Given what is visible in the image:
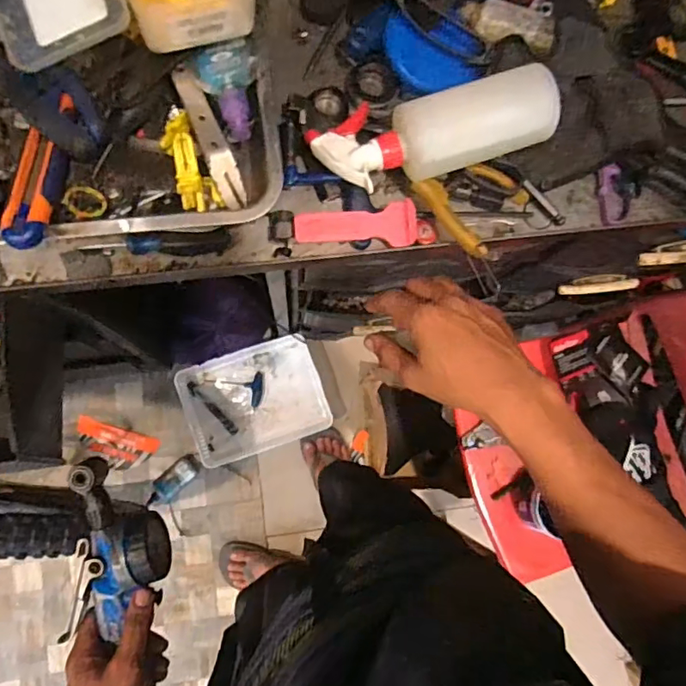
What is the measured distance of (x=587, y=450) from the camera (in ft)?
1.24

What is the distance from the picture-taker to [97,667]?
46.0 cm

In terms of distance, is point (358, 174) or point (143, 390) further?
point (143, 390)

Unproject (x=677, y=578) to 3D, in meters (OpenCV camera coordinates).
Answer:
(0.212, 0.149, 0.337)

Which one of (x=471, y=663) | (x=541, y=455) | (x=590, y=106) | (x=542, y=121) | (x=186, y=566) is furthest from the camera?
(x=186, y=566)

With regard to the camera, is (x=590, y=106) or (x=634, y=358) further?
(x=634, y=358)

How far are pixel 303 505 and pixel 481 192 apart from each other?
1.00 meters

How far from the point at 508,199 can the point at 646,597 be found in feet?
1.24

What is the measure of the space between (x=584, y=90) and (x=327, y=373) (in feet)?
3.11

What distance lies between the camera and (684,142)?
572 millimetres

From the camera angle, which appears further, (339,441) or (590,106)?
(339,441)

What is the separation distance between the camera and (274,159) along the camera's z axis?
452 millimetres

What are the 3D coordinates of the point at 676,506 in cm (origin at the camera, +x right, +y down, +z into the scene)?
(60.4, 29.7, 96.6)

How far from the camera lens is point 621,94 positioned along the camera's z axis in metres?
0.54

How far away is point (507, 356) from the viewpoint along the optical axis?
0.40 meters

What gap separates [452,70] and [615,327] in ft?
2.17

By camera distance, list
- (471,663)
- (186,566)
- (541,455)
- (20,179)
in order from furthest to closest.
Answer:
(186,566) → (20,179) → (541,455) → (471,663)

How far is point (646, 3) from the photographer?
601 millimetres

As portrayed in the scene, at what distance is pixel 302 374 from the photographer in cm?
133.5

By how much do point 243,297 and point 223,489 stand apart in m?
0.49

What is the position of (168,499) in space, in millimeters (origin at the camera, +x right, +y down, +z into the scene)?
(-426, 384, 1303)

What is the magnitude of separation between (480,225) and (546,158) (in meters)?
0.10

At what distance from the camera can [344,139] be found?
50.0 centimetres
